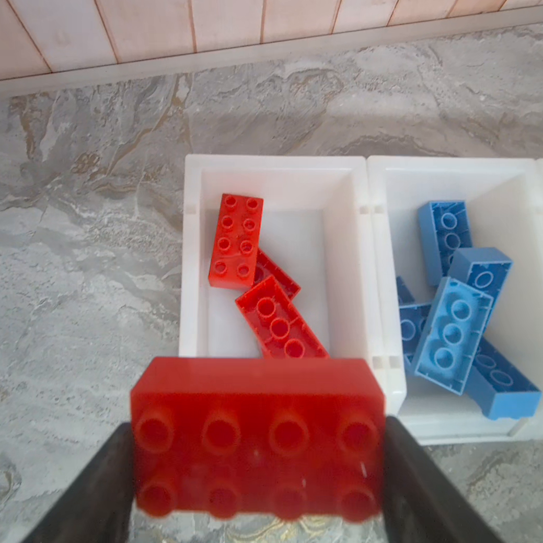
For an arm entering from the right edge of the camera's view, which of the blue lego at pixel (504, 393) or the red lego at pixel (257, 435) is first in line?
the blue lego
If the blue lego at pixel (504, 393) were knocked directly away from the red lego at pixel (257, 435), would it slide toward the left or right edge of the picture?
right
Suppose you skip the red lego at pixel (257, 435) except when it is nearer the camera than the blue lego at pixel (504, 393). Do you skip the red lego at pixel (257, 435)?
no
